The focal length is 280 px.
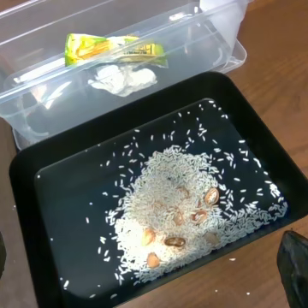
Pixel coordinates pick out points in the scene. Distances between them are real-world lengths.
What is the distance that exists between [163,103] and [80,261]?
20.0cm

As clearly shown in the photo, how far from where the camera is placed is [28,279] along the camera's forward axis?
276 mm

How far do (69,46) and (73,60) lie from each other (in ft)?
0.06

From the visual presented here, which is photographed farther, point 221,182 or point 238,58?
point 238,58

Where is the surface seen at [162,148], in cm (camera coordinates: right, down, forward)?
(0.9, -0.7, 32.8)

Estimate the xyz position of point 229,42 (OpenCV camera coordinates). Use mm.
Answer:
(95, -140, 356)

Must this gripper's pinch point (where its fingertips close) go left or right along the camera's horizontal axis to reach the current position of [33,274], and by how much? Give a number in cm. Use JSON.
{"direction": "left", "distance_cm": 10.5}

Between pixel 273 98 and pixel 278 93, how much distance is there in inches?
0.41

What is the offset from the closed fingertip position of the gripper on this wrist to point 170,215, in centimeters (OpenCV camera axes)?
(2.2, 3.1, 19.8)

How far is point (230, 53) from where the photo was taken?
36.7cm

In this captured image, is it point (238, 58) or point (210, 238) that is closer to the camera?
point (210, 238)

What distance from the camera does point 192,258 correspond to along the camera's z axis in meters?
0.27

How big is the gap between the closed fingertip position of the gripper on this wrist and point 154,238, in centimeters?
19.6

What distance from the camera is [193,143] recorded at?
0.33 metres

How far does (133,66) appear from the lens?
0.32m

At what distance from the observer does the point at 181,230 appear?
28.5cm

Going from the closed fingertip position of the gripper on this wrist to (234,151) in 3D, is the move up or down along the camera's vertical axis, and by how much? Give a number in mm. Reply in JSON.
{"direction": "up", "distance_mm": 37}

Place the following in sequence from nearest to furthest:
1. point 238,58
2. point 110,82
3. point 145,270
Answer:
1. point 145,270
2. point 110,82
3. point 238,58

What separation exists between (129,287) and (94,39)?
0.910ft

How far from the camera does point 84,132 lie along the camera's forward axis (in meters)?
0.32

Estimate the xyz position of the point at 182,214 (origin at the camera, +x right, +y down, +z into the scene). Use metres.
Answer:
(0.029, 0.063, 0.292)

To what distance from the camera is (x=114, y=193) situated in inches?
12.16

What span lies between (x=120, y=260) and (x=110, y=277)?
19 millimetres

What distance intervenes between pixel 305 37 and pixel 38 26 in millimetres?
356

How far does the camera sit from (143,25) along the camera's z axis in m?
0.41

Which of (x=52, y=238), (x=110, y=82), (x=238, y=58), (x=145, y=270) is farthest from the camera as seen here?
(x=238, y=58)

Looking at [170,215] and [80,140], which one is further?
[80,140]
